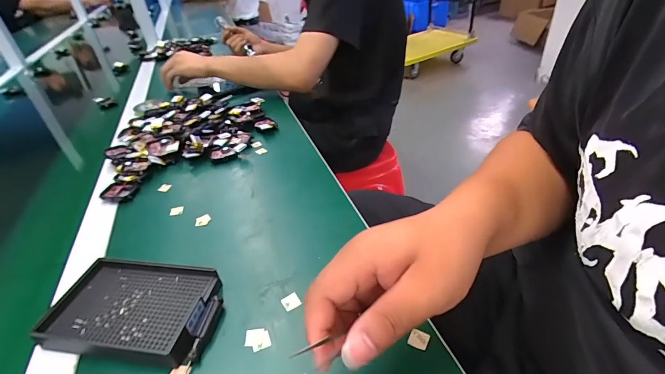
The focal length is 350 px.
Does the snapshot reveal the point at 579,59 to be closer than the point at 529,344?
Yes

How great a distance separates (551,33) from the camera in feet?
7.306

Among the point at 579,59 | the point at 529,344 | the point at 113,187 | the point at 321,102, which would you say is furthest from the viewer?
the point at 321,102

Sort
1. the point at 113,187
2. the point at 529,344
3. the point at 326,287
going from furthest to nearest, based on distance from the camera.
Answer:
1. the point at 113,187
2. the point at 529,344
3. the point at 326,287

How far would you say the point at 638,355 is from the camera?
235 millimetres

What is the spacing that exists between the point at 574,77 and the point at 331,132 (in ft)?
2.441

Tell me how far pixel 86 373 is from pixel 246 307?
138 millimetres

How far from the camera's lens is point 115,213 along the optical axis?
0.471 metres

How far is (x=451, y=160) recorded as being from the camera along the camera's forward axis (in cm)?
193.6

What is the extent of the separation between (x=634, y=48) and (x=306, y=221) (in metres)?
0.333

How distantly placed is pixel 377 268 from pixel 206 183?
0.378 m

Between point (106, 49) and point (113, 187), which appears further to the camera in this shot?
point (106, 49)

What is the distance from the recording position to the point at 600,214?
0.819ft

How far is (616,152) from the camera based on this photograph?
233 millimetres

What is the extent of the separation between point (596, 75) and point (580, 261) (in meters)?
0.145

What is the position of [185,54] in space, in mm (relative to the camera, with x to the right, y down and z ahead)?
(-331, -297, 779)

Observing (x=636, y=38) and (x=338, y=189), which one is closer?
(x=636, y=38)

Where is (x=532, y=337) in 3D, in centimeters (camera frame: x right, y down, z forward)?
(21.5, 16.2, 37.3)

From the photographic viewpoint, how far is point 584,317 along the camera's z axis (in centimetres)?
27.6

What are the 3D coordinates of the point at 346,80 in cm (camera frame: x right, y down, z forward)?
(3.5, -26.7, 87.2)

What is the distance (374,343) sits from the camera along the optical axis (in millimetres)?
199

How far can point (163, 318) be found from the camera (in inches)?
12.34

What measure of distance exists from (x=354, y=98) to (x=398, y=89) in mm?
179
